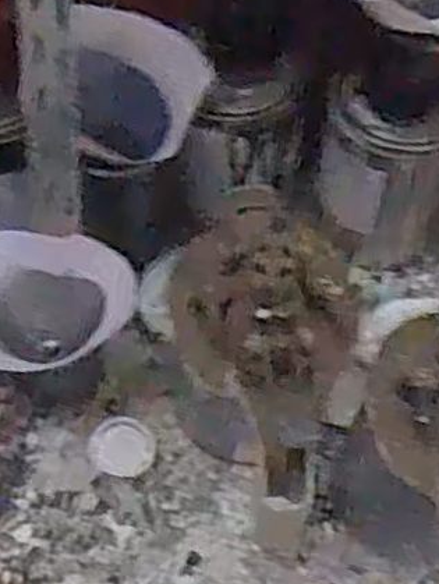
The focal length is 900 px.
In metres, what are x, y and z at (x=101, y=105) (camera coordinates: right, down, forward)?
(-0.074, -0.115, 0.565)

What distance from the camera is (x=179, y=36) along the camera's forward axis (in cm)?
57.9

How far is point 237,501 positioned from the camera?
59.1 cm

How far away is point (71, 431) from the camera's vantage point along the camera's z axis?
629 millimetres

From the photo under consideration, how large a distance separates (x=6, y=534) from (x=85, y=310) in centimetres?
16.0

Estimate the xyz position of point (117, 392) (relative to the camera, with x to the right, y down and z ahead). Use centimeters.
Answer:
(-7.3, 7.2, 63.8)

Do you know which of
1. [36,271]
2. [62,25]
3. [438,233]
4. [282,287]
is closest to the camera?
[282,287]

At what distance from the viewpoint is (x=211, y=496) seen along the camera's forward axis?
596 mm

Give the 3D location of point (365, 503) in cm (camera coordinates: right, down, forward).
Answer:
(9.7, 14.1, 58.8)

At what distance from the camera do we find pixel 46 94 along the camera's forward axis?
0.550 m

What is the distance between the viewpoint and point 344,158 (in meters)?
0.657

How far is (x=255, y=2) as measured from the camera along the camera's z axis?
60.2 centimetres

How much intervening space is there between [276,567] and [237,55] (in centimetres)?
33.6

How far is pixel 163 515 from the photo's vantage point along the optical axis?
59.4 centimetres

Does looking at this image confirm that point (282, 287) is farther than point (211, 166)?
No

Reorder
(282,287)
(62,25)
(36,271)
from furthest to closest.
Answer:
(36,271), (62,25), (282,287)

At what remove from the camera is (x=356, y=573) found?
567 millimetres

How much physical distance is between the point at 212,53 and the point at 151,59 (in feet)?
0.157

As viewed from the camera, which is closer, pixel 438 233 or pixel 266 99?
pixel 266 99

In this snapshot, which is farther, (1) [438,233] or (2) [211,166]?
(1) [438,233]

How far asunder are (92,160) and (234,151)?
0.106 metres

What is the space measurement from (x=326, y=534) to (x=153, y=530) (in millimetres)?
115

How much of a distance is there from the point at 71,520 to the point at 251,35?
0.344 metres
